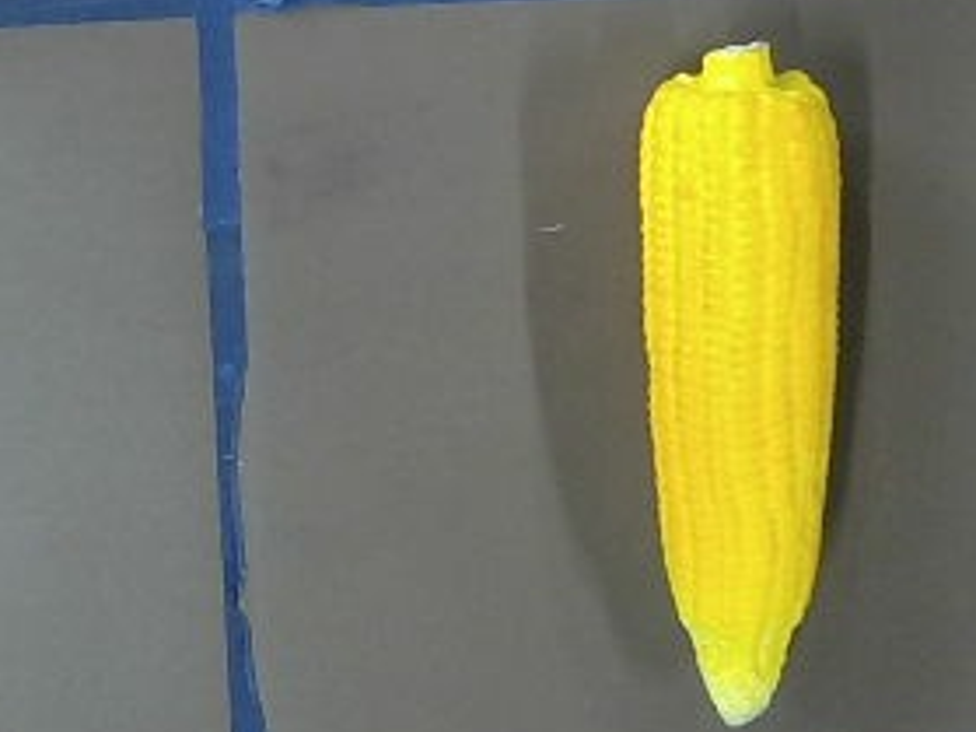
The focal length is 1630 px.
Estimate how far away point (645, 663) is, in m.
0.476
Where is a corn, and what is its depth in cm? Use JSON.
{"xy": [736, 134], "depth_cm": 40.2}
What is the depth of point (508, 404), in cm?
45.8
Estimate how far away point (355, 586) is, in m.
0.466
